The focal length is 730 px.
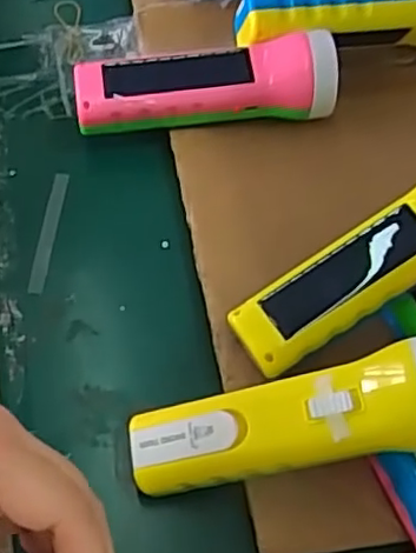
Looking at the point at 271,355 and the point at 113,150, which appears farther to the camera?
the point at 113,150

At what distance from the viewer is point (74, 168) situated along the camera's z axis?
482 mm

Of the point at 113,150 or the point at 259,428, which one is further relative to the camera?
the point at 113,150

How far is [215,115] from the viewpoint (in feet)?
1.546

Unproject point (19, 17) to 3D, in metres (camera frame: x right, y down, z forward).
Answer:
(-0.139, -0.189, 0.541)

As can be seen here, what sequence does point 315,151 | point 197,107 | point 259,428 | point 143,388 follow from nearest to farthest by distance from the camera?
1. point 259,428
2. point 143,388
3. point 197,107
4. point 315,151

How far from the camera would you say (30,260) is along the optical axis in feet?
1.462

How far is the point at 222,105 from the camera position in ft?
1.525

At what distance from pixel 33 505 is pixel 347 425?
6.16 inches

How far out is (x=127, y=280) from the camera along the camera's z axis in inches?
17.55

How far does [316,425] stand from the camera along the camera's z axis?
1.120ft

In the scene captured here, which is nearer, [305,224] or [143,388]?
[143,388]

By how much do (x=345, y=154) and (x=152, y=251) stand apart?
0.516 feet

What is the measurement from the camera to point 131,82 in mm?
474

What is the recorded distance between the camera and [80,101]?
45.1cm

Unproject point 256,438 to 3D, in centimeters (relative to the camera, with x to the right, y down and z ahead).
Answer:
(2.3, 7.8, 35.0)

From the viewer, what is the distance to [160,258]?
455mm

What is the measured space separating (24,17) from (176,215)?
0.205m

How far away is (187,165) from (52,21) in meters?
0.166

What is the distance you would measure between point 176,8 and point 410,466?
347 mm

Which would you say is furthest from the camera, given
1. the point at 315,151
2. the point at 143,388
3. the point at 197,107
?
the point at 315,151

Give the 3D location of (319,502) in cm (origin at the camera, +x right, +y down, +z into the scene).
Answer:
(5.7, 11.5, 37.1)

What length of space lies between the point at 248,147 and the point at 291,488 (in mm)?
229
